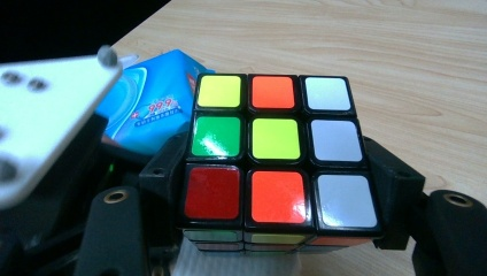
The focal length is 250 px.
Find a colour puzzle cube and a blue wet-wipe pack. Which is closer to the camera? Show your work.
Colour puzzle cube: pixel (278, 197), depth ≈ 7.0 cm
Blue wet-wipe pack: pixel (146, 106), depth ≈ 20.5 cm
Compare the depths: 7.0 < 20.5
Answer: colour puzzle cube
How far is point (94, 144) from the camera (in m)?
0.094
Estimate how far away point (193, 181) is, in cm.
7.4
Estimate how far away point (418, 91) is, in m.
0.224
